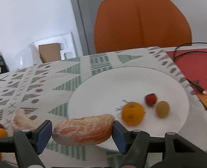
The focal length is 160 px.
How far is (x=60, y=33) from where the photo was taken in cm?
161.7

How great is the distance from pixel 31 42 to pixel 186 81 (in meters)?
1.70

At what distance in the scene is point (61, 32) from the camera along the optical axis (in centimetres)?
161.1

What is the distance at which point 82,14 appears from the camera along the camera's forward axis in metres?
1.52

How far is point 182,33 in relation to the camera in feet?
2.17

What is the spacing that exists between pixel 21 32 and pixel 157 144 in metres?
1.85

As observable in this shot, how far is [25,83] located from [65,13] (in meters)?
1.32

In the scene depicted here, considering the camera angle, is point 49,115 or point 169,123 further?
point 49,115

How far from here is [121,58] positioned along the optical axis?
465mm

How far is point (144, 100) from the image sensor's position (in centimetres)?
29.5

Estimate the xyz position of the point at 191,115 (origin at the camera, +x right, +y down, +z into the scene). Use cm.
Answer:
(15.5, 5.4, 24.4)

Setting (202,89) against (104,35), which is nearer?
(202,89)

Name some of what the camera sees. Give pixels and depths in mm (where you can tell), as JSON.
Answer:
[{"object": "black cable", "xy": [205, 52]}, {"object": "yellow-green fruit", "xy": [162, 109], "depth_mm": 247}, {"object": "red fruit", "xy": [150, 99], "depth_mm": 273}, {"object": "orange chair", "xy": [141, 23], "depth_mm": 723}, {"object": "white plate", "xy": [99, 81], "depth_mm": 327}, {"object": "small orange fruit", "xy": [1, 132], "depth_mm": 249}]

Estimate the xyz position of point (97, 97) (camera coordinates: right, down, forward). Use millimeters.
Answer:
(-12, 26, 308)

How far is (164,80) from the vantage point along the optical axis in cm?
29.6

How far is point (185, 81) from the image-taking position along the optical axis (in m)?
0.31

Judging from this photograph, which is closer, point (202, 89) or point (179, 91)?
point (179, 91)

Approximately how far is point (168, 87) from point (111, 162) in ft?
0.55
